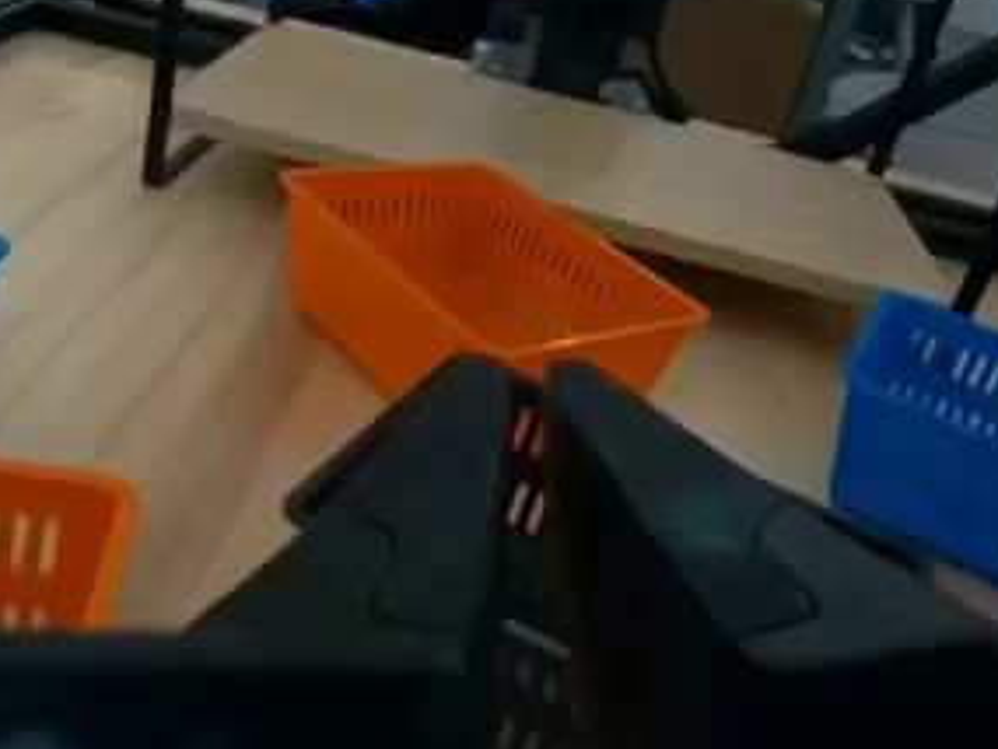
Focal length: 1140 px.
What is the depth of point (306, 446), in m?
0.405
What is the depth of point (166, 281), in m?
0.491
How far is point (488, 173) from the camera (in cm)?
54.0
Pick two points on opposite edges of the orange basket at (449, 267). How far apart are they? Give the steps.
Real span ≈ 15.3 cm
Opposite edges: (293, 281), (654, 276)
Apparent span = sqrt((654 - 293)^2 + (281 - 276)^2) = 361 px
